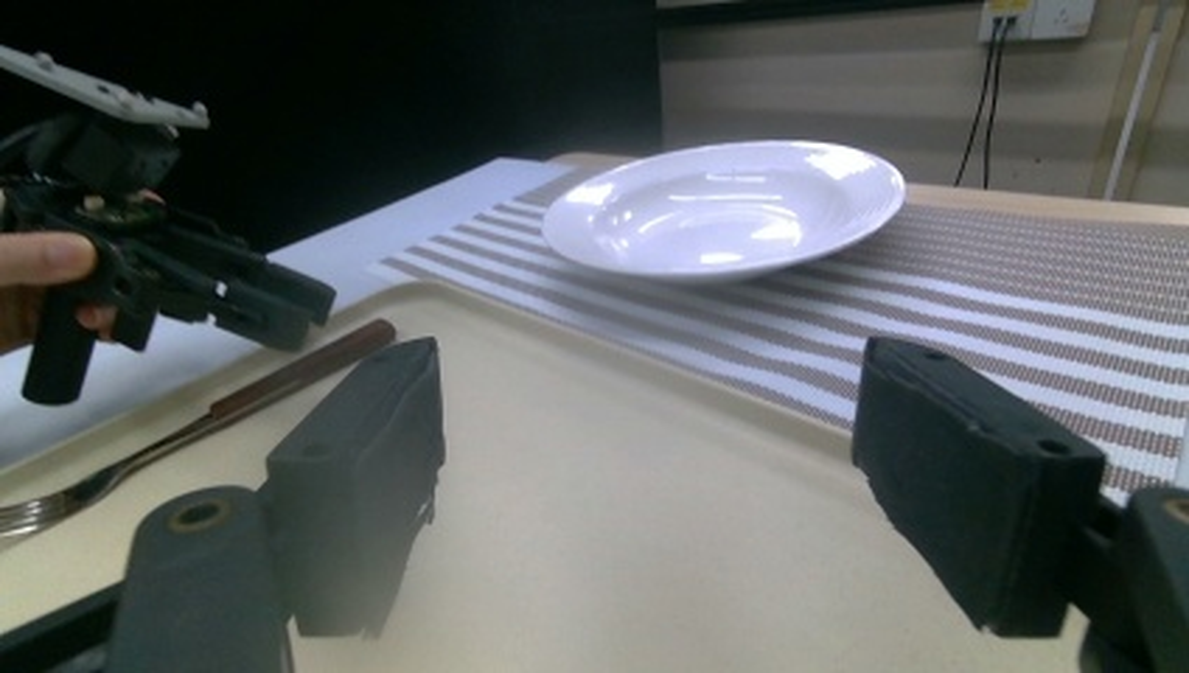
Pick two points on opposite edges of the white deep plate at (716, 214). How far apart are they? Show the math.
Actual span ≈ 20.0 cm
Edge pixels: (544, 232), (904, 193)
Span in pixels = sqrt((904 - 544)^2 + (232 - 193)^2) = 362 px
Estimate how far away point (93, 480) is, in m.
0.271
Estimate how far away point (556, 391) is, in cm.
27.9
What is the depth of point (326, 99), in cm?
78.9
